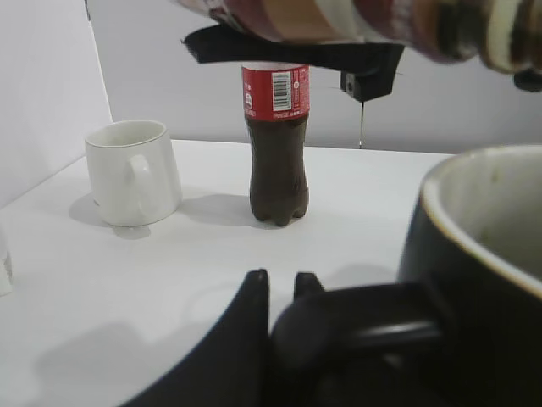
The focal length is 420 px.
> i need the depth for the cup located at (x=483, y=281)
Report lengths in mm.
65 mm
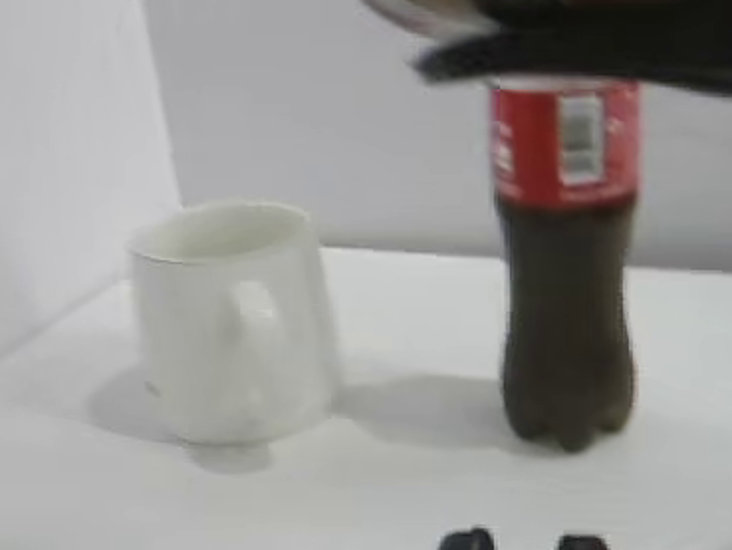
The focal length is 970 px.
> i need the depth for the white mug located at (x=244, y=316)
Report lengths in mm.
407 mm
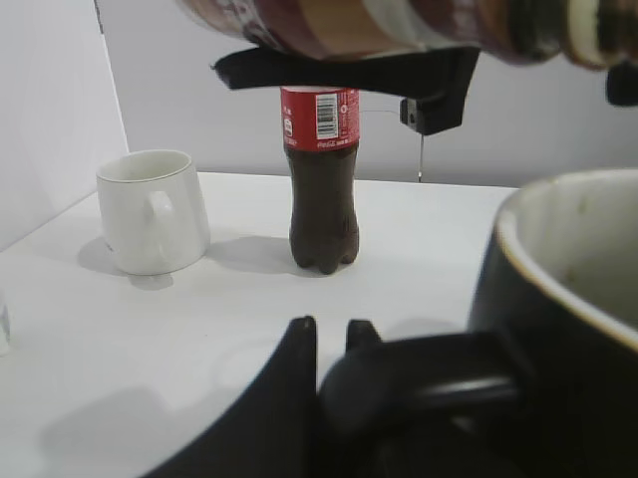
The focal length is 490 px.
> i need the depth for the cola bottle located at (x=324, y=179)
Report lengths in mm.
394 mm
